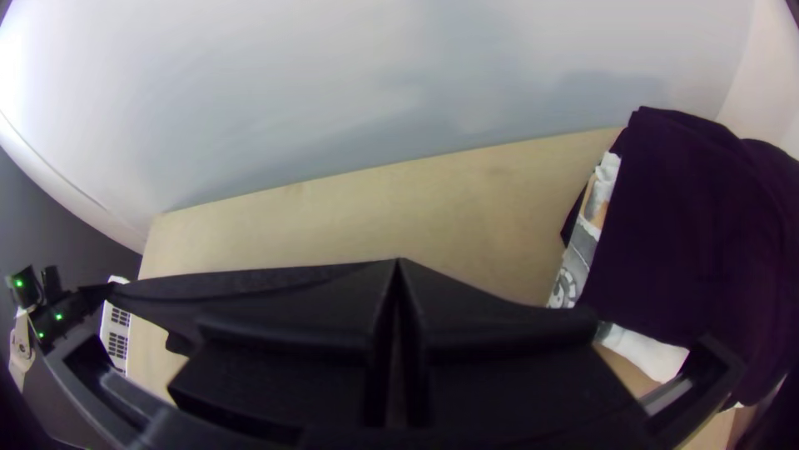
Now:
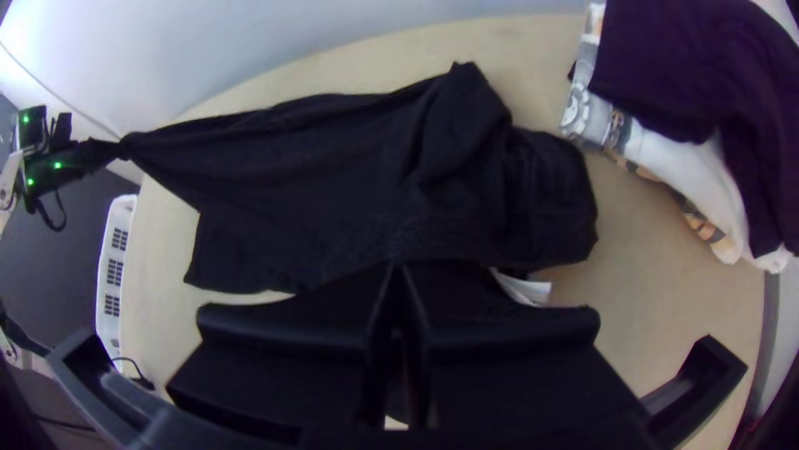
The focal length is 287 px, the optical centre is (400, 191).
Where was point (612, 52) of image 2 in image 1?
[608, 275]
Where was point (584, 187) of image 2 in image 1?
hidden
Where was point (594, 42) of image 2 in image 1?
[593, 235]
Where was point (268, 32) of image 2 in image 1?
[243, 152]
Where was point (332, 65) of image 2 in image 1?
[311, 202]
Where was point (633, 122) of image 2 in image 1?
[617, 320]
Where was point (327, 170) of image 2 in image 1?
hidden
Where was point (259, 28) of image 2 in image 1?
[233, 148]
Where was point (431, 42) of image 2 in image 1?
[413, 184]
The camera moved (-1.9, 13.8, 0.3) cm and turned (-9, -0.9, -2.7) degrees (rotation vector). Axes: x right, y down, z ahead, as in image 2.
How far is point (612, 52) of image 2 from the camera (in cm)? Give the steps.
In image 1: (608, 275)
Lens distortion: too large to triangulate
Depth ~ 14.4 cm
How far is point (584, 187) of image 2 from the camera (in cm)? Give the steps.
In image 1: hidden, so can't triangulate
Depth ~ 20.3 cm
